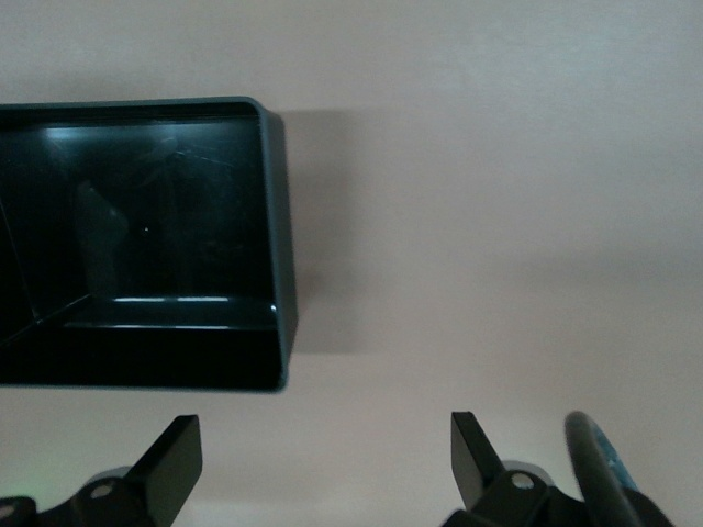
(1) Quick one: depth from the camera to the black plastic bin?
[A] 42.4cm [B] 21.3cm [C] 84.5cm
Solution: [A]
